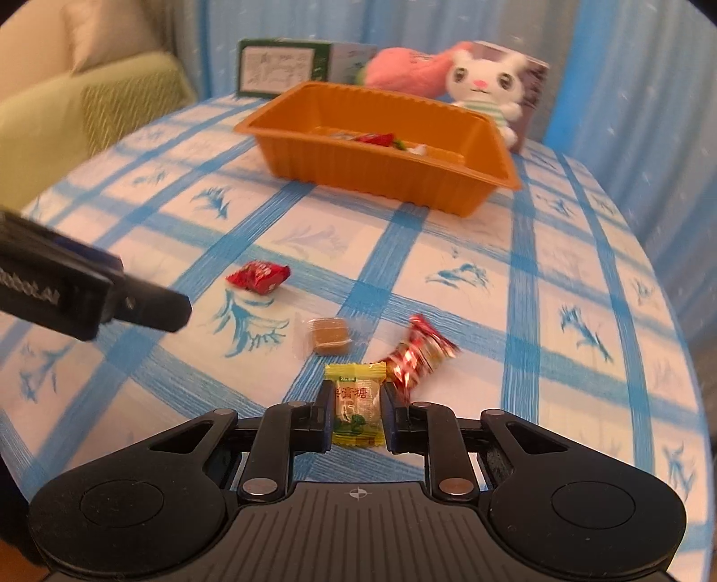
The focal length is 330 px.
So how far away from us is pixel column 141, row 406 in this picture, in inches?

~6.0 in

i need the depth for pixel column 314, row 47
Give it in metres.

~0.441 m

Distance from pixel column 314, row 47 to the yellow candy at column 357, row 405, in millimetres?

~585 mm

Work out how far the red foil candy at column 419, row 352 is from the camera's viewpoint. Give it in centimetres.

~18.4 cm

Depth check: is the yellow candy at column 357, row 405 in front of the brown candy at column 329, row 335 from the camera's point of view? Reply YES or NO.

YES

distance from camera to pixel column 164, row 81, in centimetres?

~88.3 cm

